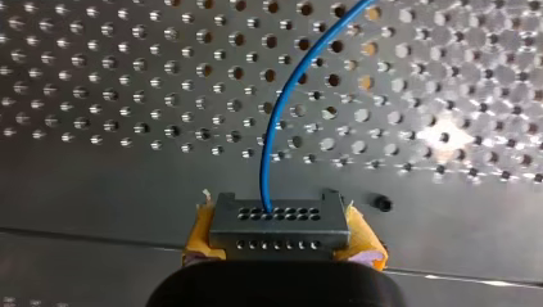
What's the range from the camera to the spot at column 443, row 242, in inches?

9.8 in

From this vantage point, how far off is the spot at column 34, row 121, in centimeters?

25.8 cm

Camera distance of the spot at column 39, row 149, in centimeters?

26.0 cm

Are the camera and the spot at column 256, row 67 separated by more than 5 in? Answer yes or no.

yes

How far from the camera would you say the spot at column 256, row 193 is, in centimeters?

25.4 cm

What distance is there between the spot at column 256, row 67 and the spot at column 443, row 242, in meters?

0.164 m

